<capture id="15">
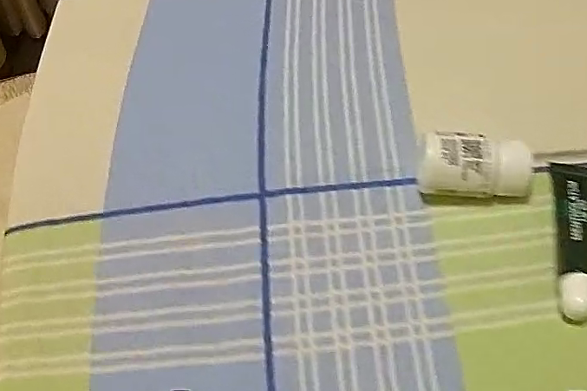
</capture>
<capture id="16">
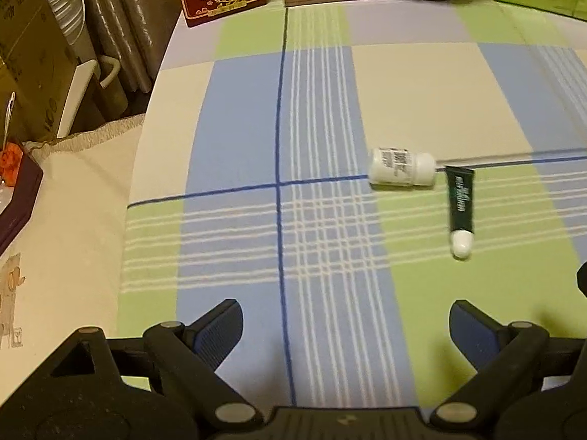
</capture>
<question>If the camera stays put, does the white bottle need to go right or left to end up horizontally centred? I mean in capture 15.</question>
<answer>left</answer>
